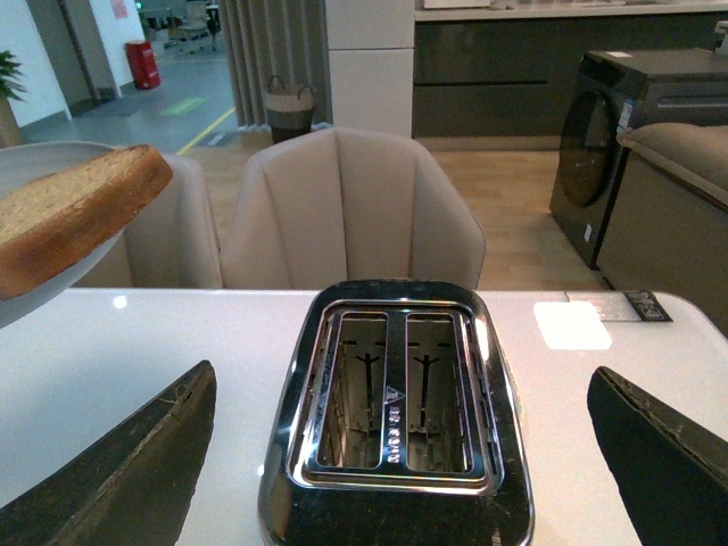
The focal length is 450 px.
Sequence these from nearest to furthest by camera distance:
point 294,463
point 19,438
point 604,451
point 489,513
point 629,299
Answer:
point 604,451
point 489,513
point 294,463
point 19,438
point 629,299

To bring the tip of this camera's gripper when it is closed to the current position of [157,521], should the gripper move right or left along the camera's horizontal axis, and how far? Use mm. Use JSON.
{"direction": "left", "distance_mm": 43}

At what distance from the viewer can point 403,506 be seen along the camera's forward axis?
22.7 centimetres

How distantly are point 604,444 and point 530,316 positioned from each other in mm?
602

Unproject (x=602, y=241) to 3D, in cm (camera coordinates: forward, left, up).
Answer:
(202.2, -107.1, 16.3)

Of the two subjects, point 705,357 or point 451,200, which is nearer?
point 705,357

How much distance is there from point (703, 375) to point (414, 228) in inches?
20.06

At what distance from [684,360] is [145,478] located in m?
0.690

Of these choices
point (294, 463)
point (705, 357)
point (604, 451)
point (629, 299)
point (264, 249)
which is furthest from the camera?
point (264, 249)

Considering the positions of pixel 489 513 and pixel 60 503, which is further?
pixel 489 513

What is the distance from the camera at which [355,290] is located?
0.388 meters

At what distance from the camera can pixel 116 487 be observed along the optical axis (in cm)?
6.5

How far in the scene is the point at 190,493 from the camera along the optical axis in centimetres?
8.9

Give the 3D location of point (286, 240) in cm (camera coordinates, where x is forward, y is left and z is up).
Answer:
(85.7, 14.7, 7.1)

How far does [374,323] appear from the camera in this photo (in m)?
0.369

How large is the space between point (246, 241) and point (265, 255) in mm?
49

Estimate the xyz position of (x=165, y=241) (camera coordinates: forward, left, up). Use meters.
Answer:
(0.820, 0.360, 0.066)

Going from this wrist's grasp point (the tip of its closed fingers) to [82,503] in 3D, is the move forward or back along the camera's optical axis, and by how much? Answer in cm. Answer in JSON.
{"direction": "back", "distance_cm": 3.9}

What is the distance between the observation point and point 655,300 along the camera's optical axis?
26.89 inches

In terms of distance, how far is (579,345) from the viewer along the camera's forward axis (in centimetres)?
61.1

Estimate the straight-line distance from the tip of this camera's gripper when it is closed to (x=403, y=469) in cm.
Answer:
16.8

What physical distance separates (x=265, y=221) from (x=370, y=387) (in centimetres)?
49.1

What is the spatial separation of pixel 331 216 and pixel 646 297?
55.6 centimetres

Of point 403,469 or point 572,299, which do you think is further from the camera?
point 572,299

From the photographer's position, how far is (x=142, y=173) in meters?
0.221

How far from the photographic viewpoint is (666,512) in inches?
3.08

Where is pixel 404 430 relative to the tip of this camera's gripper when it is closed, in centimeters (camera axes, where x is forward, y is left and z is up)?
(16.7, -1.6, -6.8)
